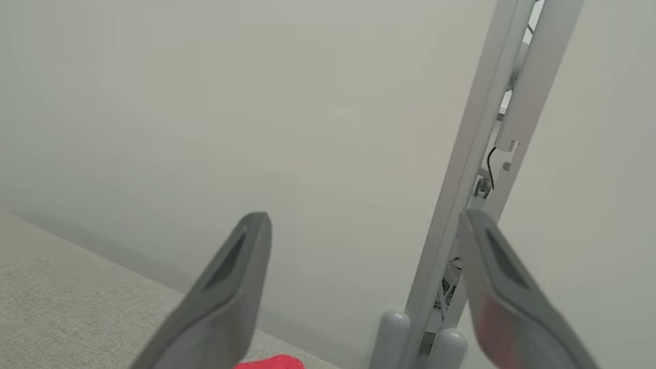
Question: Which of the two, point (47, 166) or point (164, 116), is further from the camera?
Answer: Point (47, 166).

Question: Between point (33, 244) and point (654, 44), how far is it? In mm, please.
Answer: 568 millimetres.

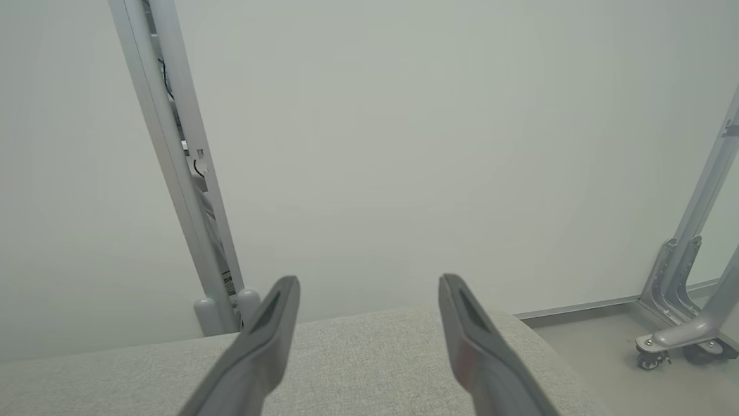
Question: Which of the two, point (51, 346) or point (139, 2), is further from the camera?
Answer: Point (51, 346).

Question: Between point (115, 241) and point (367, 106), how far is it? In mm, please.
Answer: 439 millimetres.

